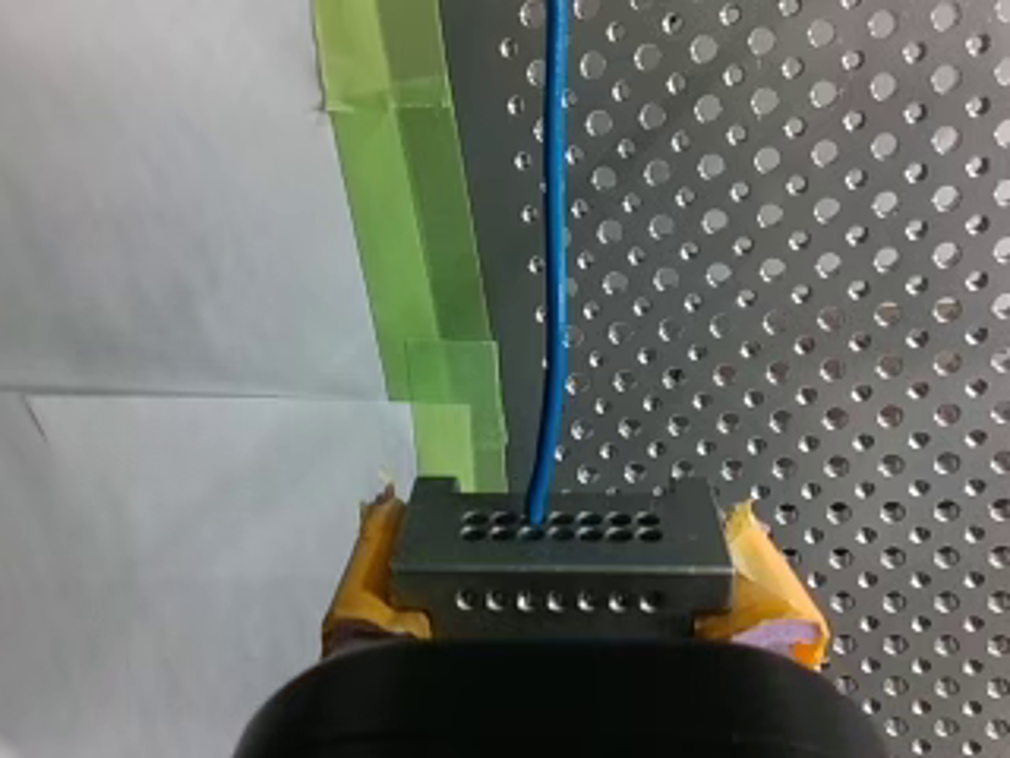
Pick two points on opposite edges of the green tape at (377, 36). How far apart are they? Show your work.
Actual span ≈ 4.8 cm
Edges: (360, 253), (472, 234)
Span in pixels = sqrt((472 - 360)^2 + (253 - 234)^2) = 114 px
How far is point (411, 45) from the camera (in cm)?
35.9
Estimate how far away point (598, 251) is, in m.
0.368
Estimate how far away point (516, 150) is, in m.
0.362
